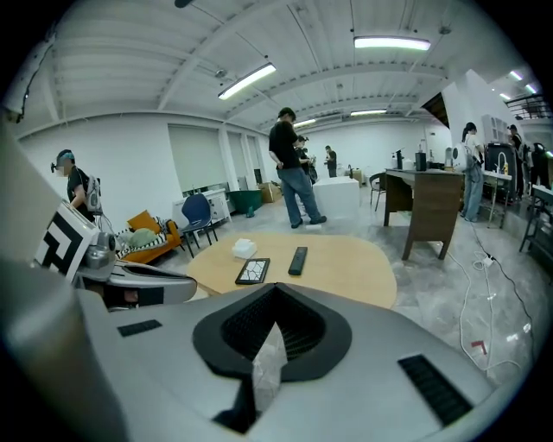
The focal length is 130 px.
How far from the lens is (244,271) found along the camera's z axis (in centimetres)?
53.0

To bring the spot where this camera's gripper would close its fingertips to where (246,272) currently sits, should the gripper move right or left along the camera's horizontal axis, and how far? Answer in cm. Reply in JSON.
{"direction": "left", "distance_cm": 11.4}

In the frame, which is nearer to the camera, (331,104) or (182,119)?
(182,119)

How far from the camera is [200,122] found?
8.664 ft

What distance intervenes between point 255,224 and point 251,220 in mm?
359

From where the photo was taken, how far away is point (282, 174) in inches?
70.99

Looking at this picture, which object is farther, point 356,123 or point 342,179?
point 356,123

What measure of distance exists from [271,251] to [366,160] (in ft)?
18.893

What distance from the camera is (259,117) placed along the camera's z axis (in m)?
3.873

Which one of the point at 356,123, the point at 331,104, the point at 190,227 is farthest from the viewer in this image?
the point at 356,123

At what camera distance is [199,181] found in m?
2.950

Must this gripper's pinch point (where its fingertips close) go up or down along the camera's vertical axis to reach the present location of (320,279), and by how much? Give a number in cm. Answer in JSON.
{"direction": "down", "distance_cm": 16.0}

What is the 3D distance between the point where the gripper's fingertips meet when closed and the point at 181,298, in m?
0.100

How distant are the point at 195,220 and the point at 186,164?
5.853 feet

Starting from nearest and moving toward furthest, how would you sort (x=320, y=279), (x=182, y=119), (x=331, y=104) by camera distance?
1. (x=320, y=279)
2. (x=182, y=119)
3. (x=331, y=104)

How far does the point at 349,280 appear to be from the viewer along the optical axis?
1.268 ft

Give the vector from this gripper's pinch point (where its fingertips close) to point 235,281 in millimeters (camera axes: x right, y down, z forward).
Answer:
(-150, 192, 366)

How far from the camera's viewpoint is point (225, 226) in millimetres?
2820

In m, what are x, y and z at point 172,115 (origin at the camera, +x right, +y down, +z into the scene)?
(-2.295, -2.336, 1.961)

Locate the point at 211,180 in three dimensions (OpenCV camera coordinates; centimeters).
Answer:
(-175.8, -107.0, 329.1)

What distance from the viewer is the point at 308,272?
472mm

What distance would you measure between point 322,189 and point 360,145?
416.8cm

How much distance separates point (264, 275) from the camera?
492 millimetres

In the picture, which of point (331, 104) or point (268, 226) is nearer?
point (268, 226)

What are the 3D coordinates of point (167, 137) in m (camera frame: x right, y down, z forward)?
(-2.263, -1.722, 1.981)

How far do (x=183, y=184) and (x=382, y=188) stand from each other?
13.378 ft

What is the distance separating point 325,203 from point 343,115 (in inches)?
173.32
